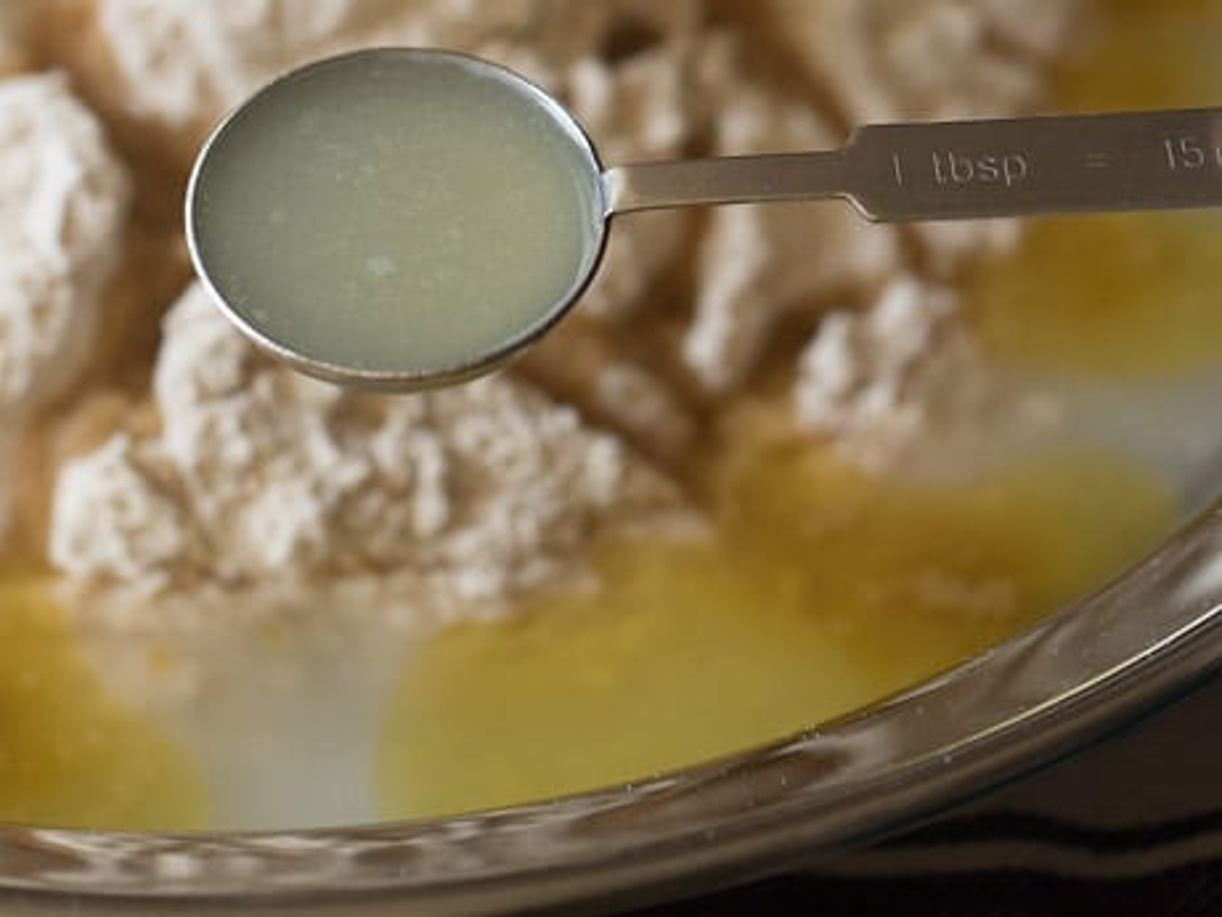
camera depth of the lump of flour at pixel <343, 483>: 37 cm
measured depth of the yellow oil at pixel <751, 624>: 38 cm
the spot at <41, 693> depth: 38 cm
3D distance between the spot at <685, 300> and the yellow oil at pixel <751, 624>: 4 cm
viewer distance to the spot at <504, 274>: 36 cm
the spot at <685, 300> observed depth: 40 cm
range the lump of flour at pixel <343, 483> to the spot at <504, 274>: 3 cm
